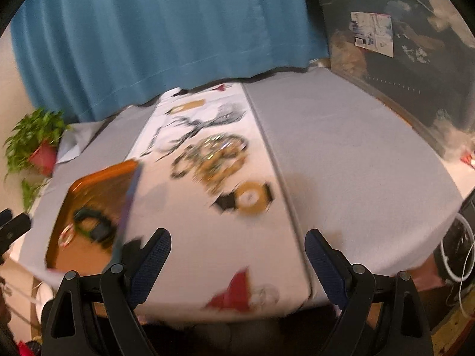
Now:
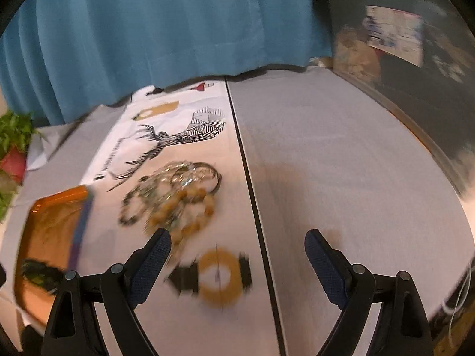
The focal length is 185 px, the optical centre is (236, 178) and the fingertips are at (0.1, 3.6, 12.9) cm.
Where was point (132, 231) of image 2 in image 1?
[183, 180]
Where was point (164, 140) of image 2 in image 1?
[199, 125]
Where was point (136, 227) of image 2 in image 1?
[186, 177]
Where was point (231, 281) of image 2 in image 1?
[259, 199]
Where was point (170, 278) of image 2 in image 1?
[216, 203]
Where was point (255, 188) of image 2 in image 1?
[273, 147]
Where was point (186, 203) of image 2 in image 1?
[224, 158]
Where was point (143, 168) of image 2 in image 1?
[185, 143]
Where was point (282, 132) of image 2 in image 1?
[291, 115]
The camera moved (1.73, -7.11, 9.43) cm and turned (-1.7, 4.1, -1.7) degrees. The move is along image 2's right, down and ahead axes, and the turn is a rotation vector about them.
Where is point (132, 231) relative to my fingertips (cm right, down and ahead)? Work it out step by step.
Match in image 1: (183, 180)
Lens distortion: too large to triangulate
Estimated depth ≈ 18.9 cm
Right of the camera ≈ -12.4 cm
Down from the camera ≈ 6.4 cm
From the fingertips = (right, down, depth) - fingertips = (-12.4, 6.4, 18.9) - (0.1, 3.6, 12.9) = (-12.5, 2.8, 6.0) cm
Would closing now pinch that exact spot? no
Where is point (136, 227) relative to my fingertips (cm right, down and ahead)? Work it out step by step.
Match in image 1: (186, 177)
Lens distortion: too large to triangulate
Estimated depth ≈ 19.2 cm
Right of the camera ≈ -12.0 cm
Down from the camera ≈ 5.9 cm
From the fingertips = (right, down, depth) - fingertips = (-12.0, 5.9, 19.2) - (0.1, 3.6, 12.9) = (-12.1, 2.3, 6.3) cm
Would closing now pinch that exact spot? no
